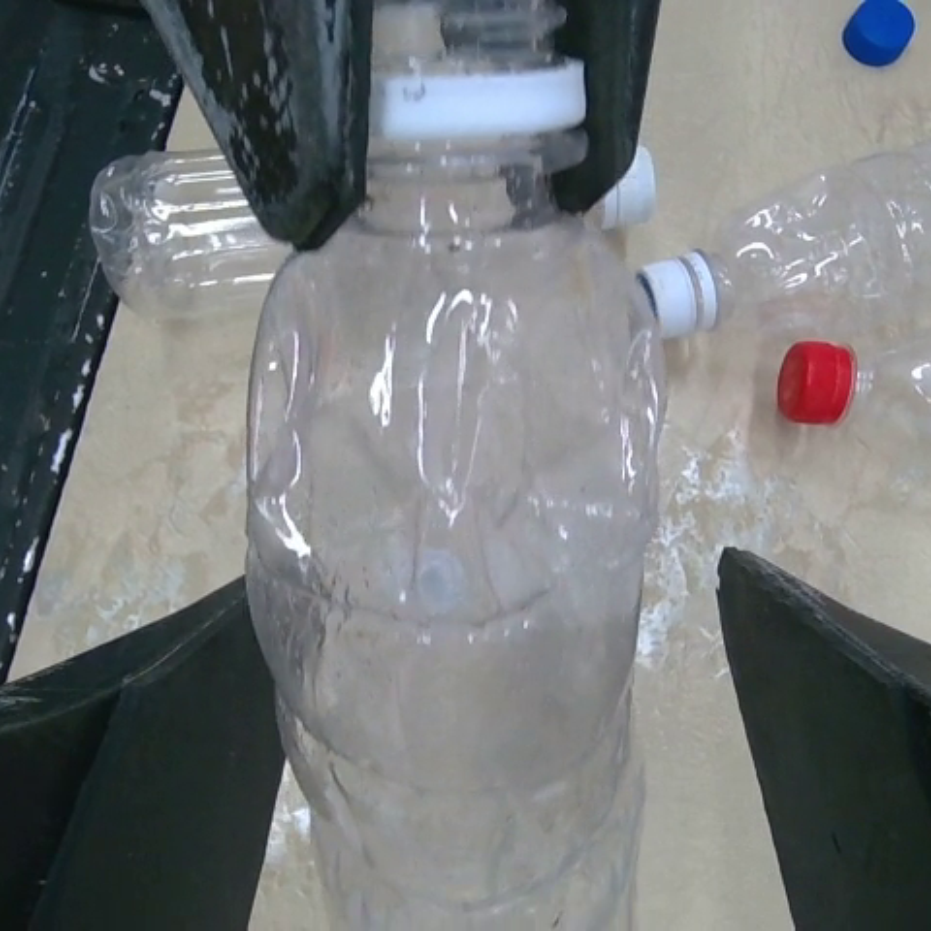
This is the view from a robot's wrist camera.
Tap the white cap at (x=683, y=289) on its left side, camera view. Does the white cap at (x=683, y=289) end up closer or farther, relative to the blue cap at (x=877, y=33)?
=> closer
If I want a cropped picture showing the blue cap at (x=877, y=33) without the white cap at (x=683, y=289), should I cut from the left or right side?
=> left
